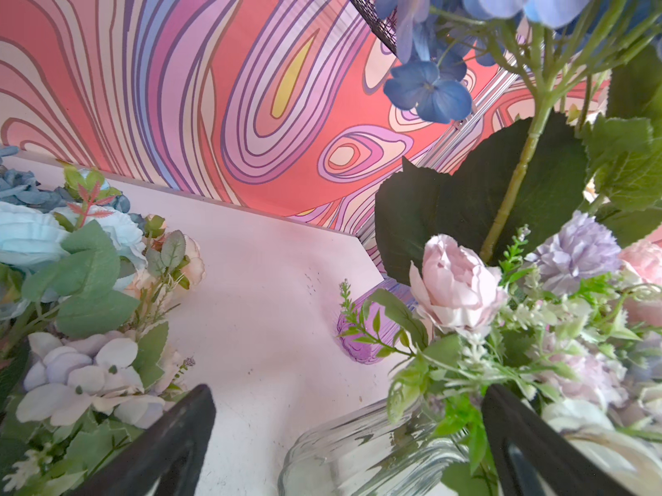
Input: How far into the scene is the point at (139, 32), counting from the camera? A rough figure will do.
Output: 35 cm
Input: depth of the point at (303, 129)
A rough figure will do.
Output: 55 cm
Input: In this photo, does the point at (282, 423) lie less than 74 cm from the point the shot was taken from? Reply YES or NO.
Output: YES
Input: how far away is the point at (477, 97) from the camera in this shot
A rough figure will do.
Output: 70 cm
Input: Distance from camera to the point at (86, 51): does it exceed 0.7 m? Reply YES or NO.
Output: NO
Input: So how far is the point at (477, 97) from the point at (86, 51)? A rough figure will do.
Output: 78 cm
